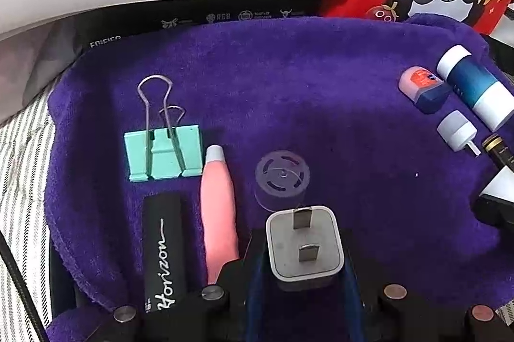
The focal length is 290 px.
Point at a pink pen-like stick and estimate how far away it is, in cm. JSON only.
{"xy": [217, 197], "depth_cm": 13.4}
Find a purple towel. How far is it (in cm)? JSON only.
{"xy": [310, 88], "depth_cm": 19.8}
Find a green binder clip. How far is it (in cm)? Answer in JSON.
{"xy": [162, 152], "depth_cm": 14.0}
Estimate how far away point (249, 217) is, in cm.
14.4
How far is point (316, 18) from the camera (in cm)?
19.5
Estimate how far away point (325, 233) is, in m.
0.104
